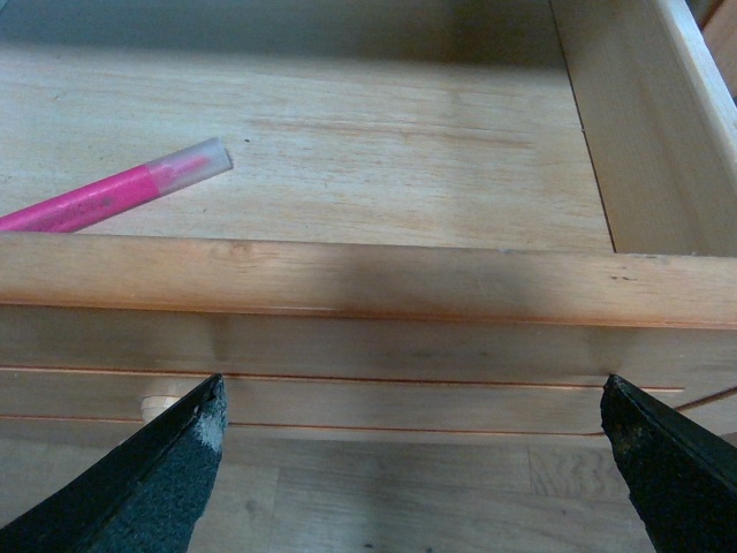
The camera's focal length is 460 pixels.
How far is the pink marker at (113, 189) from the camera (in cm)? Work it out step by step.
Real span ≈ 1.8 cm
Edges: (108, 176), (122, 212)
Span in pixels = √((122 - 108)² + (212 - 176)²) = 39 px
Distance from the camera = focal length × real span / span in pixels = 460 × 1.8 / 39 = 21.2 cm
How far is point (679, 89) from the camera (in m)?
0.158
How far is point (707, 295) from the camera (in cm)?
8.1
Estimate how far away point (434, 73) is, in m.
0.255
